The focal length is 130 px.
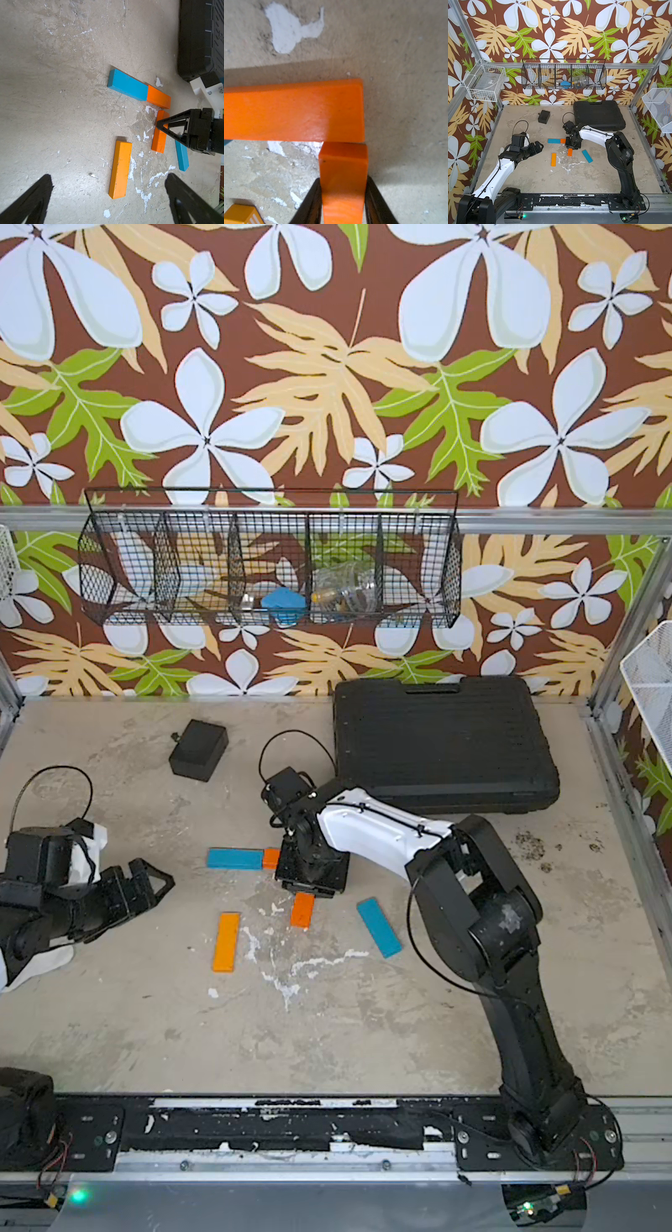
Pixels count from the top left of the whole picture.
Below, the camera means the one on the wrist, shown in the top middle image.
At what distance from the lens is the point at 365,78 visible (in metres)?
0.07

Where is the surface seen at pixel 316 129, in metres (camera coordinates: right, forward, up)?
(-0.010, 0.068, -0.008)

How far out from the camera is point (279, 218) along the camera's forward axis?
140 mm

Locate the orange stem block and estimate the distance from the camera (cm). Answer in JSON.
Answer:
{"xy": [344, 165], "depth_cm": 7.5}

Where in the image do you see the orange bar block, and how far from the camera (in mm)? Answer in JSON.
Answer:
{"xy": [287, 109], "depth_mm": 66}

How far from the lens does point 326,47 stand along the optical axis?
2.57 inches

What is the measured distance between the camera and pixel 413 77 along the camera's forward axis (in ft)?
0.20

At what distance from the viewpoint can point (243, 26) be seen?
0.07 m

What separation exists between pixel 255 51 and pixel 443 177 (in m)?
0.14

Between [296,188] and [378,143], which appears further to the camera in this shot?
[296,188]

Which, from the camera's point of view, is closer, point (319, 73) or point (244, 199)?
point (319, 73)

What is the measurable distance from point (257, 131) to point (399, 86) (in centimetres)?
8.1

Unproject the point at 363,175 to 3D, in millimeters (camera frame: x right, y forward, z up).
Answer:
(16, 76, -35)

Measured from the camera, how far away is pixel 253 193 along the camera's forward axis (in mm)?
131

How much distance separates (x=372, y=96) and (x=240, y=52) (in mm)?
78

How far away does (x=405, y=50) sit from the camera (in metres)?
0.06

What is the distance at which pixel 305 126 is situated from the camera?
68 mm

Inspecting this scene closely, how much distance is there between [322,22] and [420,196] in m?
0.12

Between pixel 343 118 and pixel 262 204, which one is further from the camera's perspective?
pixel 262 204
